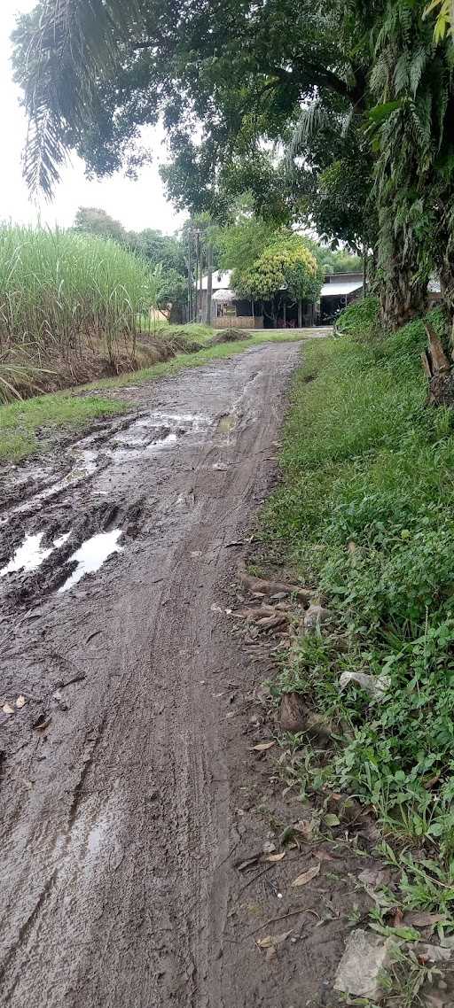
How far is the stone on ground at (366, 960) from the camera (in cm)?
175.6
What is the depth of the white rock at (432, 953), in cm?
174.3
